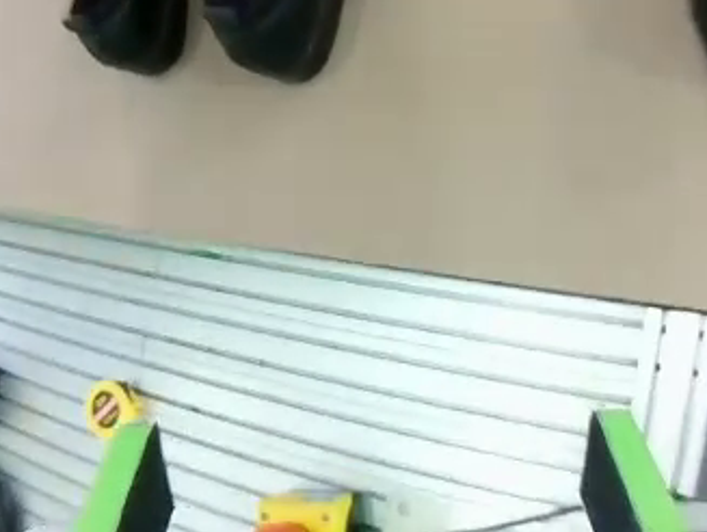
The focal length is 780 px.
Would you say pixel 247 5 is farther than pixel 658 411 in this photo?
No

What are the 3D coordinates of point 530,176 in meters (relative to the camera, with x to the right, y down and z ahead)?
(0.113, -0.057, 0.492)

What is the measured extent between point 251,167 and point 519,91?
206 mm

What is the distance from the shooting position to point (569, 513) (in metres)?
0.58

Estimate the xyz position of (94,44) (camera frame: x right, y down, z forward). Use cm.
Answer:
(-19.6, -16.4, 55.5)

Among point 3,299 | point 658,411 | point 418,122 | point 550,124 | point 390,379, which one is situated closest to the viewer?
point 550,124

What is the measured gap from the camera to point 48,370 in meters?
0.84

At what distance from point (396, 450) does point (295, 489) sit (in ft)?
0.36

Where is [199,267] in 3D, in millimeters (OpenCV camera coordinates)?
(-150, 2, 759)

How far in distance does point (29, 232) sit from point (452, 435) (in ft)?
1.80

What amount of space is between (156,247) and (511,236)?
1.372ft

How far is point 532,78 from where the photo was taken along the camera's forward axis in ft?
1.62

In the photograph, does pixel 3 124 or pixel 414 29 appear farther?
pixel 3 124

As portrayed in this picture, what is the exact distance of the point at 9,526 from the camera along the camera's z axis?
0.84 m

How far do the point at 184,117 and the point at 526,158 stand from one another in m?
0.28

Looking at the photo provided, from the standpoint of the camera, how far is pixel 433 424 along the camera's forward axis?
0.65 m

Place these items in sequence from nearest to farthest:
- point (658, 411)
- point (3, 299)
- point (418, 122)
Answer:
point (418, 122)
point (658, 411)
point (3, 299)

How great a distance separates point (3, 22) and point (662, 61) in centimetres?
62.7

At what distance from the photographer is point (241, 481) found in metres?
0.72

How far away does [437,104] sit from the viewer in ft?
1.71

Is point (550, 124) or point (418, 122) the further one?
point (418, 122)

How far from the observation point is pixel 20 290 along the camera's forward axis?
0.87m

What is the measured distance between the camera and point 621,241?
465 millimetres
